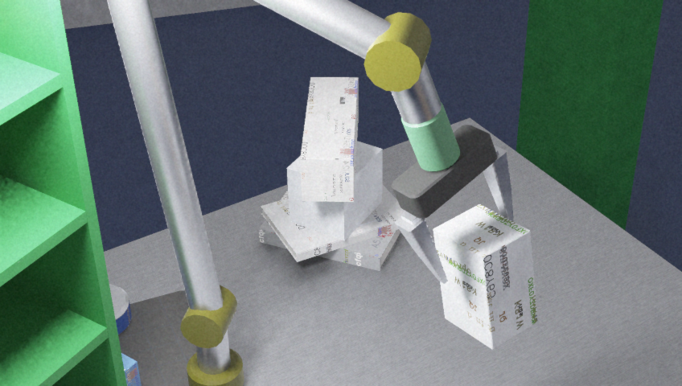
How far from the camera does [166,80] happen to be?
3.803ft

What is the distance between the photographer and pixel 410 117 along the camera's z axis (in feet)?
3.498

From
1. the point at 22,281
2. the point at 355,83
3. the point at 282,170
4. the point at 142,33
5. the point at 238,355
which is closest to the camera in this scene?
the point at 142,33

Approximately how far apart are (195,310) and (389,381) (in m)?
0.266

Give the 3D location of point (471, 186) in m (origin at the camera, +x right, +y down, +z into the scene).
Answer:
(0.201, -0.009, 1.744)

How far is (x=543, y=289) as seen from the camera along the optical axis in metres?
1.548

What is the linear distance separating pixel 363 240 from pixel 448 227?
41.0 centimetres

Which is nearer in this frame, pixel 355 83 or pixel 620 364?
pixel 620 364

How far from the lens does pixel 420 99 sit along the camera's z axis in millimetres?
1051

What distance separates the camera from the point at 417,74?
101.7cm

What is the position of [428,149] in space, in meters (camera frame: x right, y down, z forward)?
(0.083, -0.041, 1.086)

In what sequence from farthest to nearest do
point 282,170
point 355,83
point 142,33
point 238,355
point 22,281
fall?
point 282,170
point 355,83
point 238,355
point 22,281
point 142,33

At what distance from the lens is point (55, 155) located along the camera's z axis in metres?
1.126

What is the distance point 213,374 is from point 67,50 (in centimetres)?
48.6

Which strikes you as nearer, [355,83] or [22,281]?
[22,281]

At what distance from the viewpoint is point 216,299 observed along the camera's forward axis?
1.315 metres

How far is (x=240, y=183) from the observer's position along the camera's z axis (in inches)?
116.84

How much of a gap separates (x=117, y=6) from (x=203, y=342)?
0.427m

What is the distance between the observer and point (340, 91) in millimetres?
1593

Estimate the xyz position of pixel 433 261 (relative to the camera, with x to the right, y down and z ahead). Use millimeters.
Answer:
(94, 70, 1151)

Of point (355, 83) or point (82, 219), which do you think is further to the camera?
point (355, 83)

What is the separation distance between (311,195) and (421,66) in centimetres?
50.4

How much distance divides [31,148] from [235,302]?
0.331m
